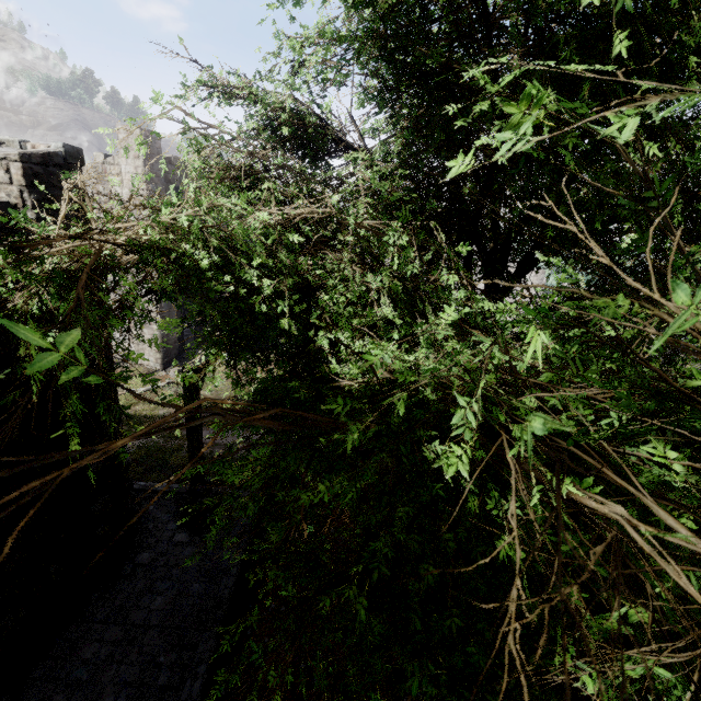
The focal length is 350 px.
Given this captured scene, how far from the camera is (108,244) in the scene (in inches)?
98.3

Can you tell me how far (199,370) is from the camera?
28.9 feet

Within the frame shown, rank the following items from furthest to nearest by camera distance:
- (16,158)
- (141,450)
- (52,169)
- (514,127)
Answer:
1. (141,450)
2. (52,169)
3. (16,158)
4. (514,127)

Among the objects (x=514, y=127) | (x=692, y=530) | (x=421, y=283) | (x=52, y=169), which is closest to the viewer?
(x=514, y=127)

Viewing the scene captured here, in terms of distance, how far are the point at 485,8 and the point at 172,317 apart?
69.5 feet

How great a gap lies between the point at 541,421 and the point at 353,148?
609 centimetres

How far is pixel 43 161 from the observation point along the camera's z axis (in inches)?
221

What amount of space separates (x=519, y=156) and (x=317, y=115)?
128 inches

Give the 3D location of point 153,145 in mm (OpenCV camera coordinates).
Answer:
(-9545, -9970, 17016)

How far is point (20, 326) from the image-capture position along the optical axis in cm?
80

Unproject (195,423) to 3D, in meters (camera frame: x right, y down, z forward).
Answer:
(-0.48, 0.22, 1.08)

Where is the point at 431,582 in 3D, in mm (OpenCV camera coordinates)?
(223, 642, 972)

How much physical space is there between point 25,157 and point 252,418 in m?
6.97

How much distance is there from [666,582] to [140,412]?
61.0 ft

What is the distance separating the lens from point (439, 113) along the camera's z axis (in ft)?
10.4

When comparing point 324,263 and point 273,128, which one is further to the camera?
point 273,128

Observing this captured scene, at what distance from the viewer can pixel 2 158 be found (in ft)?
17.1

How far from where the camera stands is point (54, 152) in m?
5.79

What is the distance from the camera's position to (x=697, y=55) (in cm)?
262

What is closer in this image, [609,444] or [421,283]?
[609,444]

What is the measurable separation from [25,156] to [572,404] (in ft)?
25.1

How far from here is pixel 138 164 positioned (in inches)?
659
